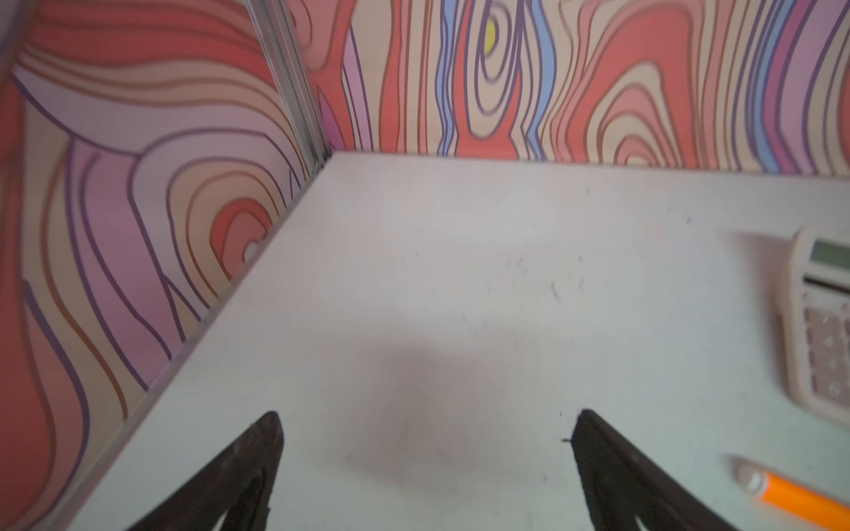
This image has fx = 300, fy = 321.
The orange pen — how much sideways and how much up or down to line up (centimetres)?
Answer:
19.6 to the right, 9.4 down
Tell me the distance from the viewpoint to the orange pen. Answer in centimetres. Leave out the unit.
Answer:
16.6
